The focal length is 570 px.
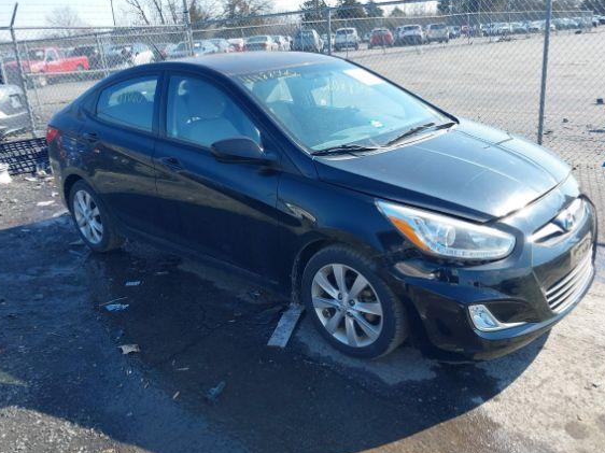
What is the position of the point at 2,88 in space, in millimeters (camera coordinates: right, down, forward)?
(-5250, -2412, 9966)

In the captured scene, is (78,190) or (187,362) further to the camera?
(78,190)

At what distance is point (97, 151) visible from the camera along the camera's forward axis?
4.92 metres

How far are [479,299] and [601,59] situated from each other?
73.1 ft

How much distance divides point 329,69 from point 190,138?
1272 millimetres

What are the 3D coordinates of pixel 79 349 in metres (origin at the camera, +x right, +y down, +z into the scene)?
(-1.52, 0.83, 3.85)

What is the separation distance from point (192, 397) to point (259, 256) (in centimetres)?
102

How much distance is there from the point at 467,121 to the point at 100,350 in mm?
3250

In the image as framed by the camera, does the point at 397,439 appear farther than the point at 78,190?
No

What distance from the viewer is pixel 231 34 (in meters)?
13.4

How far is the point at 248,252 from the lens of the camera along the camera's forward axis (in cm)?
389

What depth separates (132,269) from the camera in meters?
5.10

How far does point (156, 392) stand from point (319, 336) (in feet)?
3.63

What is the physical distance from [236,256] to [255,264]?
19cm

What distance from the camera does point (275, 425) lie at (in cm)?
300

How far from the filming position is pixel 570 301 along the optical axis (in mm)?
3223

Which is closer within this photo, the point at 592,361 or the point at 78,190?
the point at 592,361

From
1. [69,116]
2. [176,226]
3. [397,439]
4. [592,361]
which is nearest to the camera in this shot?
[397,439]

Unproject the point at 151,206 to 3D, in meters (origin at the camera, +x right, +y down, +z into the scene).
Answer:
(-1.21, -0.16, 4.54)

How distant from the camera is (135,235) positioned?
485cm

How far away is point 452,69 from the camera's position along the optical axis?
65.0ft

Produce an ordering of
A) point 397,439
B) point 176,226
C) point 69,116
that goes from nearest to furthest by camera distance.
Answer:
point 397,439, point 176,226, point 69,116

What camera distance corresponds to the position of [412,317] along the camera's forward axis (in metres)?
3.13
